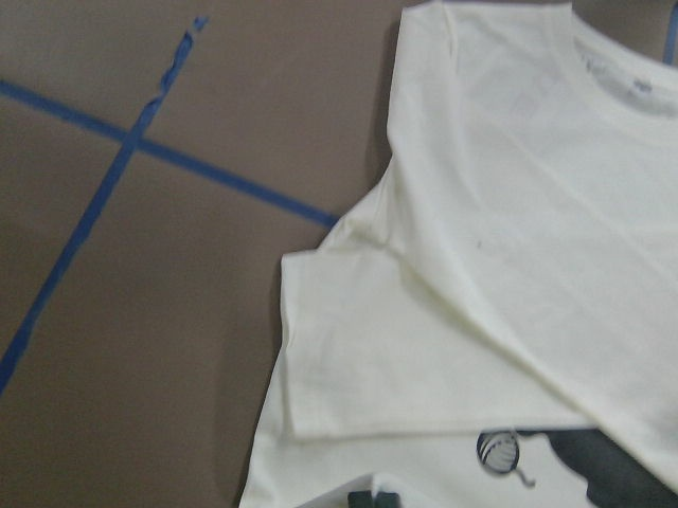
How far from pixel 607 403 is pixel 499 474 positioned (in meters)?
0.10

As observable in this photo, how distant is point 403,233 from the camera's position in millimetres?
364

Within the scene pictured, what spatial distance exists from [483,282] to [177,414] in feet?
0.76

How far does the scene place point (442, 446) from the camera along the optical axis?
1.065 ft

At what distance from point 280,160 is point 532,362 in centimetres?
24.1

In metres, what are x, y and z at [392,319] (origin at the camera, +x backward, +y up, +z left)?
(-0.346, -0.044, -0.037)

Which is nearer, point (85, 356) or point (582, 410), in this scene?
point (85, 356)

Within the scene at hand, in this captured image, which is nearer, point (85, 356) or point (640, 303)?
point (85, 356)

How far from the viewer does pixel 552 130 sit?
416 millimetres

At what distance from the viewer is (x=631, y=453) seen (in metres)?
0.35

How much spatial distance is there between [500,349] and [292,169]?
8.07 inches

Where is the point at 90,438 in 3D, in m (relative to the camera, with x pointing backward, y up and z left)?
(-0.287, -0.106, 0.145)

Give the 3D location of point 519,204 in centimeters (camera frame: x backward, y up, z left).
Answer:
(-39.2, 4.1, -14.3)

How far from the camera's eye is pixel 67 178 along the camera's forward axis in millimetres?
341

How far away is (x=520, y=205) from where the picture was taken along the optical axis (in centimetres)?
39.2

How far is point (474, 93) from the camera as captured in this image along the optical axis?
0.41 m

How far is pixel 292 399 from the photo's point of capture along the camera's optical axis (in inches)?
12.28

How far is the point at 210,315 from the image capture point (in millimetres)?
327

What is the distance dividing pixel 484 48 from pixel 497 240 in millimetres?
174

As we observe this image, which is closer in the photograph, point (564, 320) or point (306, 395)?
point (306, 395)

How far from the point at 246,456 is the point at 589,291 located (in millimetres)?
282

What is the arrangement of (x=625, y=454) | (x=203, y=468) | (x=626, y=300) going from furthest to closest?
(x=626, y=300), (x=625, y=454), (x=203, y=468)

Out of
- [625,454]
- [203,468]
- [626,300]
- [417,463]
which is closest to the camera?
[203,468]
